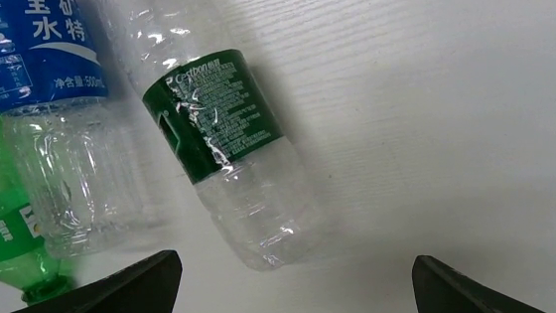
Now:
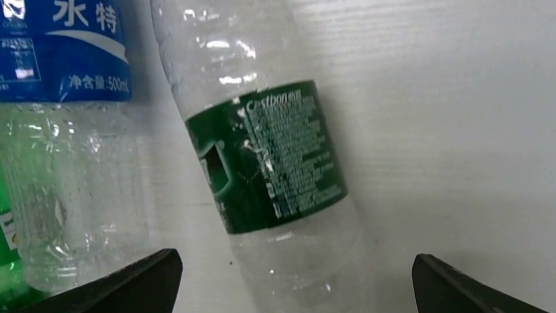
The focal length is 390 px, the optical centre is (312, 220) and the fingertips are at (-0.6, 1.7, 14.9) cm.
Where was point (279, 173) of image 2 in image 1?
[211, 127]
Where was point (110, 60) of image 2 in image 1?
[84, 63]
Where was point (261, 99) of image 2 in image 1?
[186, 71]
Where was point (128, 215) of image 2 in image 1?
[122, 190]
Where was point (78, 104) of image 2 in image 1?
[65, 101]
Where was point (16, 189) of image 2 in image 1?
[28, 179]
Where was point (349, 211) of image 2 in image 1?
[286, 149]
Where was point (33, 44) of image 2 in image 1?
[22, 58]
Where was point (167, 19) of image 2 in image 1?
[113, 21]
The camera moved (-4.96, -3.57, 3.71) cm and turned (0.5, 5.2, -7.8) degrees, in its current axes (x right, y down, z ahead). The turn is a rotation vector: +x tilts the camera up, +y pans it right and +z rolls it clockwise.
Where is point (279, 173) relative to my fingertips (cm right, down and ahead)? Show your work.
Same point in image 1: (211, 127)
Lens distortion: small
Corrected for the turn = (211, 127) rotated by (-0.5, -5.2, 7.8) degrees = (186, 113)
Disparity in x = 186 - 279 = -93 px
Pixels from centre = 186 - 312 = -126 px
Depth = (focal length * move right - pixels from centre * move ahead) / disparity = (390 * (-4.96) - (-126) * 3.71) / (-93) = (-1934.4 - (-467.46)) / (-93) = -1466.94 / (-93) = 15.8 cm
Right of the camera = (x - centre x) * depth / focal length = (279 - 312) * 15.8 / 390 = -1.3 cm
Down from the camera = (y - centre y) * depth / focal length = (173 - 220) * 15.8 / 390 = -1.9 cm
From the fingertips = (right, down, depth) - fingertips = (-1.3, -1.9, 15.8) - (-0.6, 1.7, 14.9) = (-0.7, -3.6, 0.9) cm
If I closed now, would that point be between the fingertips? no
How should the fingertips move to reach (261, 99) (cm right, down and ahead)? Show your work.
Same point in image 1: (186, 71)
Lens distortion: small
Corrected for the turn = (186, 71) rotated by (-0.5, -5.2, 7.8) degrees = (168, 52)
Disparity in x = 168 - 261 = -93 px
Pixels from centre = 168 - 312 = -144 px
Depth = (focal length * move right - pixels from centre * move ahead) / disparity = (390 * (-4.96) - (-144) * 3.71) / (-93) = (-1934.4 - (-534.24)) / (-93) = -1400.16 / (-93) = 15.1 cm
Right of the camera = (x - centre x) * depth / focal length = (261 - 312) * 15.1 / 390 = -2.0 cm
Down from the camera = (y - centre y) * depth / focal length = (99 - 220) * 15.1 / 390 = -4.7 cm
From the fingertips = (right, down, depth) - fingertips = (-2.0, -4.7, 15.1) - (-0.6, 1.7, 14.9) = (-1.4, -6.4, 0.2) cm
If I closed now, would that point be between the fingertips? no
